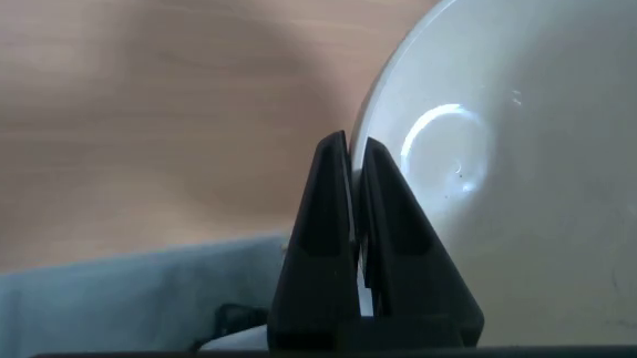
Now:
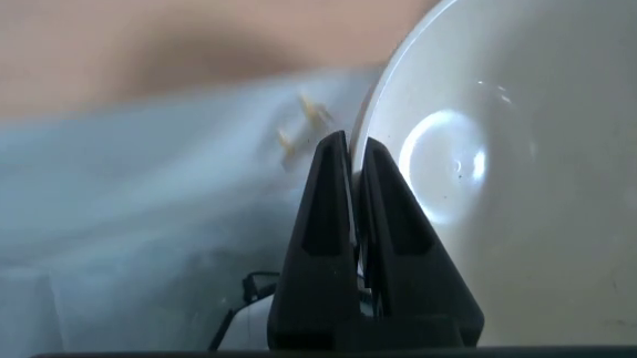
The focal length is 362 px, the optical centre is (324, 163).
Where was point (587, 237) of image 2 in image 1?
out of view
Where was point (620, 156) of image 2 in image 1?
out of view
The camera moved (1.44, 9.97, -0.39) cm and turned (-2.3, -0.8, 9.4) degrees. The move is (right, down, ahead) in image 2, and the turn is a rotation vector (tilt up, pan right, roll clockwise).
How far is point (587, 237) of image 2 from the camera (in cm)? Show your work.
Match in image 1: out of view, so can't triangulate
Depth by eye ≈ 14.4 cm
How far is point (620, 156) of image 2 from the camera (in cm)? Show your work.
Match in image 1: out of view, so can't triangulate
Depth by eye ≈ 13.8 cm
